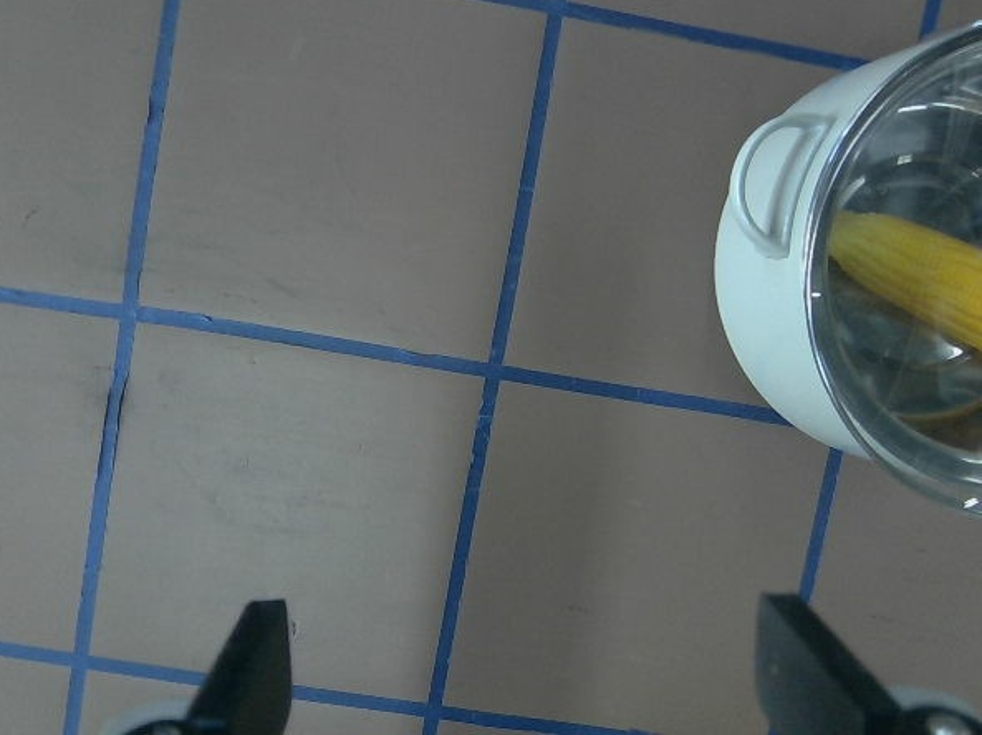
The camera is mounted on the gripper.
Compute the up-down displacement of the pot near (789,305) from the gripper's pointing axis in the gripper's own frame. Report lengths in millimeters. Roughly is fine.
50 up
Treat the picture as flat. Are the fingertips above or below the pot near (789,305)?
below
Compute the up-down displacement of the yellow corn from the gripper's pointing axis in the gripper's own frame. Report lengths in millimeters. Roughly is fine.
71 up
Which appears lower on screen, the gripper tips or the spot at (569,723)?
the spot at (569,723)
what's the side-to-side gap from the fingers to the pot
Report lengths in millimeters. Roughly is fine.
160 right
